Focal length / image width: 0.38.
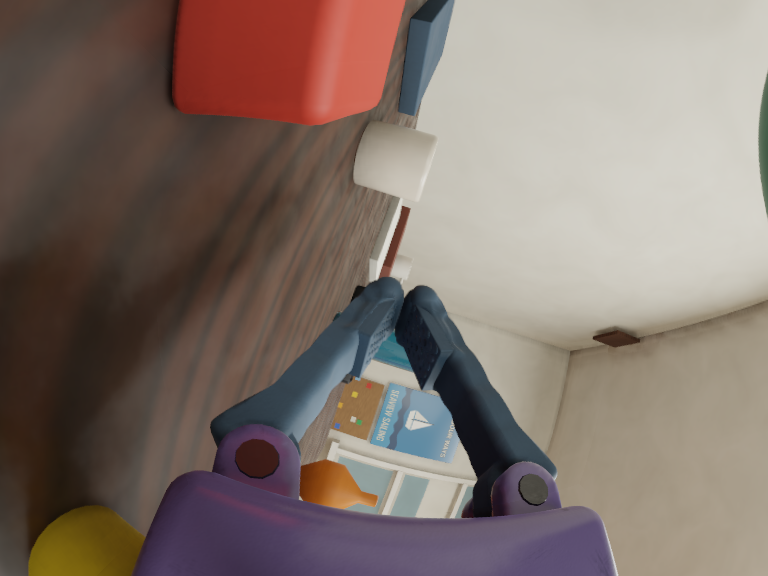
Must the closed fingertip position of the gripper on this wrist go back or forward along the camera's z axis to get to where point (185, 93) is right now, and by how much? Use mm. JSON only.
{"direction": "back", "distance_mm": 95}

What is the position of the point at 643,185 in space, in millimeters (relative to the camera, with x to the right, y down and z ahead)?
(901, -356, 673)

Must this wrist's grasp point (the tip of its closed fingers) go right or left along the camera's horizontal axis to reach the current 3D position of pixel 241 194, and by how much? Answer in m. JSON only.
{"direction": "left", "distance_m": 0.058}

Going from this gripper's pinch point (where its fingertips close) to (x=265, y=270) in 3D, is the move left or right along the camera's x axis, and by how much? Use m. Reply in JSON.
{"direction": "left", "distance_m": 0.064}

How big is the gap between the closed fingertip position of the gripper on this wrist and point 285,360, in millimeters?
118

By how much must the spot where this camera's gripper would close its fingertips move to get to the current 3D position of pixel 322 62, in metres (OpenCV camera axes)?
(-0.017, -0.044, -0.100)

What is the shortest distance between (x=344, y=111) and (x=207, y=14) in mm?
36

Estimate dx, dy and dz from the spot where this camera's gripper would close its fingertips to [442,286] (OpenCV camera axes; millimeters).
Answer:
(452, -20, 2108)

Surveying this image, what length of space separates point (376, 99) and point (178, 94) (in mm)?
49

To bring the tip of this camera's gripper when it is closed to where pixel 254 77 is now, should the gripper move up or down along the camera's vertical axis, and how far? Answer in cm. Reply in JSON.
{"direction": "up", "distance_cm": 4.5}

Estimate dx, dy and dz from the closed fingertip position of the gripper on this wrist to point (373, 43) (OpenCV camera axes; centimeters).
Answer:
(-0.9, -5.9, -9.0)

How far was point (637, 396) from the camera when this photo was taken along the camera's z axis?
62.25 inches

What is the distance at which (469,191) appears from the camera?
3.669 feet

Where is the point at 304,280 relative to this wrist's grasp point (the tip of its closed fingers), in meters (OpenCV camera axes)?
(-0.063, -0.014, 0.062)

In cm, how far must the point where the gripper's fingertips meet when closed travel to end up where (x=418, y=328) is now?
2.4

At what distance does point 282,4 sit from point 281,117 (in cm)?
2.1

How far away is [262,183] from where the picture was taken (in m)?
0.101

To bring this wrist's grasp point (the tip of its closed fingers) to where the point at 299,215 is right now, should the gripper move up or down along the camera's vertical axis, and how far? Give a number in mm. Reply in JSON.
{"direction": "up", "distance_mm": 48}

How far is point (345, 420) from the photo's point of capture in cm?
246.0

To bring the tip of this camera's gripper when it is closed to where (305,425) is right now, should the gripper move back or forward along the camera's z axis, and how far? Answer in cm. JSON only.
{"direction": "back", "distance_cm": 6.3}
